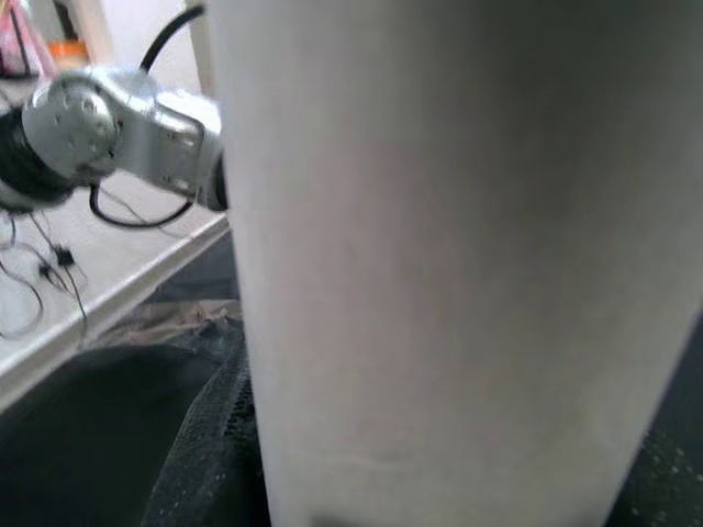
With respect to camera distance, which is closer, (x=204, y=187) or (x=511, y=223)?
(x=511, y=223)

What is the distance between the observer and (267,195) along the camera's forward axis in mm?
52

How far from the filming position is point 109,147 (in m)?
0.25

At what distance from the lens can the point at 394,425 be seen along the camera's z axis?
56 mm

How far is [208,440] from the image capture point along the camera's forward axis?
6.2cm

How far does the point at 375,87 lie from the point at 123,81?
0.26 m

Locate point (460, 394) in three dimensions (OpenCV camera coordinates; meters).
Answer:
(0.013, 0.016, 0.053)

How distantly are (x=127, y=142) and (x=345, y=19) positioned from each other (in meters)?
0.25

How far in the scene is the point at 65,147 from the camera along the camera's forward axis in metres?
0.25

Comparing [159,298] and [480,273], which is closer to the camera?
[480,273]

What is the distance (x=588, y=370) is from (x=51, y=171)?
0.985 feet

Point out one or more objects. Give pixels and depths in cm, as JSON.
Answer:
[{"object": "leg", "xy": [439, 265], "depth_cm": 4.7}]

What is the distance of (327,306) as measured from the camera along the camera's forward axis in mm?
53

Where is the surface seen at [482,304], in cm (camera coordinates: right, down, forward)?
(1.4, 0.5, 4.8)

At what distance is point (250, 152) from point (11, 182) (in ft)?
0.95

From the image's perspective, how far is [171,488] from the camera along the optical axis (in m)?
0.06

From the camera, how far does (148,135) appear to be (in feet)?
0.82
